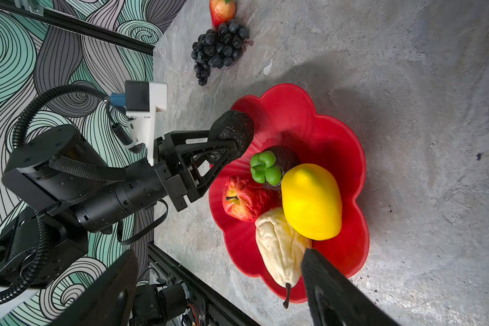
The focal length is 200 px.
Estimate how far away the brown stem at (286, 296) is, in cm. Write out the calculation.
True span ≈ 2.9 cm
Edge pixels: (284, 308), (289, 283)
Apparent span = √((289 − 284)² + (308 − 283)²) = 25 px
Distance from the camera = focal length × true span / apparent span = 200 × 2.9 / 25 = 23.2 cm
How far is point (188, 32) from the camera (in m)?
0.562
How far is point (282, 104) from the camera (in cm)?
26.5
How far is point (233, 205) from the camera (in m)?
0.284
